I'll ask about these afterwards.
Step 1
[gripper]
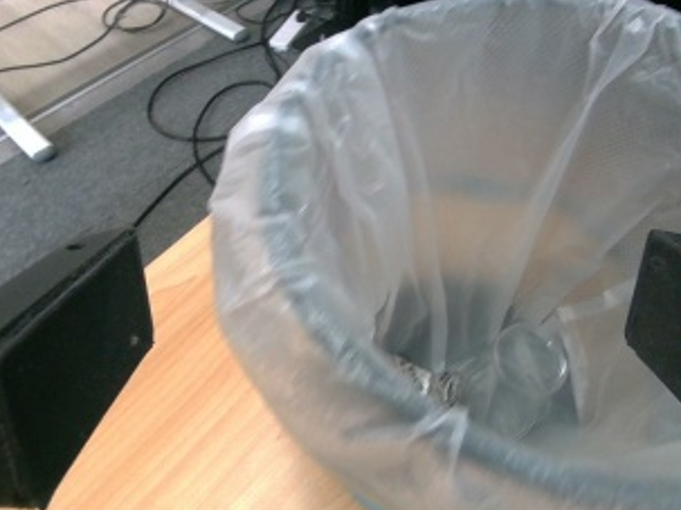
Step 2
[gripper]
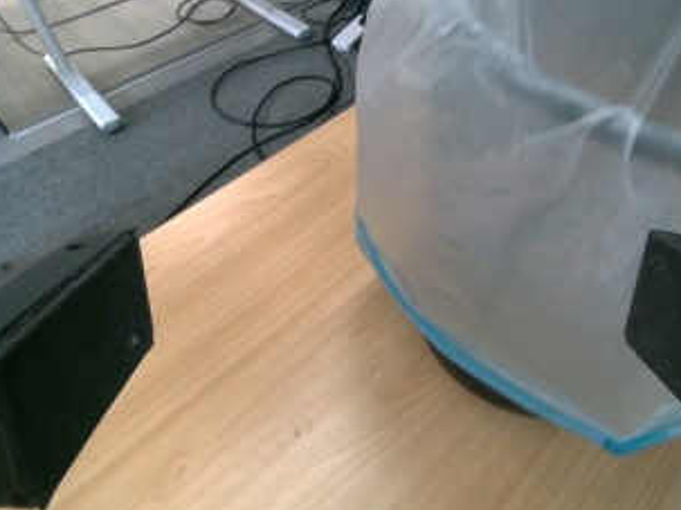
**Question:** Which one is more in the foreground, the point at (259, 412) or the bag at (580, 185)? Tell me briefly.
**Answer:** Should be the bag at (580, 185).

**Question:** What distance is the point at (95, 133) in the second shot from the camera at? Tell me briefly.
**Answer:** The camera is 1.526 m from the point at (95, 133) in the second shot.

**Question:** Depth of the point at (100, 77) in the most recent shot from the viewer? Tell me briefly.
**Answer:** Maybe 1.699 m.

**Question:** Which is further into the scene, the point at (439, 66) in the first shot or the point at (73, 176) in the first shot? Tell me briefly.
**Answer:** That would be the point at (73, 176) in the first shot.

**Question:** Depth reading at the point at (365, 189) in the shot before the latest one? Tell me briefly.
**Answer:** Close to 0.239 m.

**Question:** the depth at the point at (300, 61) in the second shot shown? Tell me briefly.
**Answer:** 1.715 m or so.

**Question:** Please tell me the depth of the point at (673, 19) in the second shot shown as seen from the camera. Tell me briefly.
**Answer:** Depth: 0.281 m.

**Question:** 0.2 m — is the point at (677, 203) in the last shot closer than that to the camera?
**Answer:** yes

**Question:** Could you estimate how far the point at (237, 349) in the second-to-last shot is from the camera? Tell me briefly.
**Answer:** 0.165 m, roughly.

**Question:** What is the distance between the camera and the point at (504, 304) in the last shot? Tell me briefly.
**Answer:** 0.213 m from the camera.

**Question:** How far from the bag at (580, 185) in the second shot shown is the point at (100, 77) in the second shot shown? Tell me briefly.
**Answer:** Around 1.889 m.

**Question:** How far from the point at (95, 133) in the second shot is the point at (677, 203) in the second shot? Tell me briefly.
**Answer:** 1.670 m or so.

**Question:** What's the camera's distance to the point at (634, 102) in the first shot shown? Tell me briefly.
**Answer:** The depth is 0.244 m.

